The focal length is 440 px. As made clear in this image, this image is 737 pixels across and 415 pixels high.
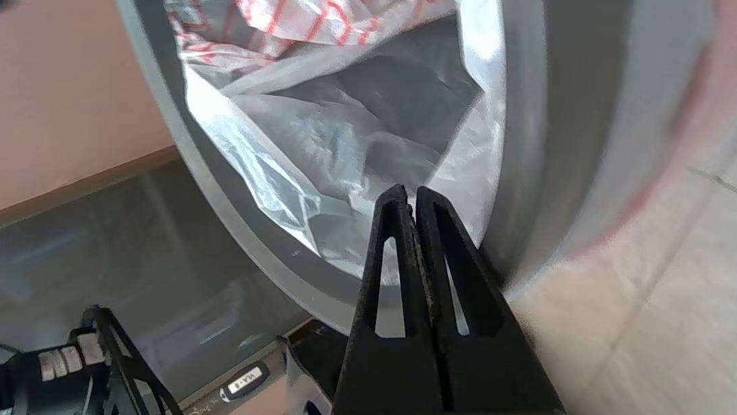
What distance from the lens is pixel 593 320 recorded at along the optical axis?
0.432 m

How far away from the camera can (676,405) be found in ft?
1.320

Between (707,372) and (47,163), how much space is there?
30.77 inches

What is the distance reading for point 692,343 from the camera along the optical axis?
359 mm

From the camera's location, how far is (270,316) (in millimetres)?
1136

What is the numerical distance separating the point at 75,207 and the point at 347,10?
0.662m

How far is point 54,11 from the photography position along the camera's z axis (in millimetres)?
520

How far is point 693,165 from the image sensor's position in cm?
29.7

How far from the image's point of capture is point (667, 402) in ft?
1.338

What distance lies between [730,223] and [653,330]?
134 mm

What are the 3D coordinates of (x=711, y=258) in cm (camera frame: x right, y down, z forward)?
(25.7, 3.8, 31.5)

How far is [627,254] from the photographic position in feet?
1.204

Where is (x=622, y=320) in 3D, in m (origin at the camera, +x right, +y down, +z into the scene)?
(0.242, 0.107, 0.403)

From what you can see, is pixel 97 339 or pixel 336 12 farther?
pixel 97 339

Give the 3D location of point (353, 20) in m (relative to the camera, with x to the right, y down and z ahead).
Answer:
(-0.008, -0.097, 0.228)

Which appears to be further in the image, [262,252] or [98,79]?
[98,79]

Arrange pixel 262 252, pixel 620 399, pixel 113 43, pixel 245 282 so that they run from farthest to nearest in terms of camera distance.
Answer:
pixel 245 282
pixel 113 43
pixel 620 399
pixel 262 252

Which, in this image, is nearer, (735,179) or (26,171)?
(735,179)

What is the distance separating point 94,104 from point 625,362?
708 millimetres

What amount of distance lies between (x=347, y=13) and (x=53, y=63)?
0.496 metres

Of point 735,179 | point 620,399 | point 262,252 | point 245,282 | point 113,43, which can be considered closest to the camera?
point 262,252

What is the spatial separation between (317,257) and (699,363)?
0.362 metres

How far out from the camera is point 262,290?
1.076 meters
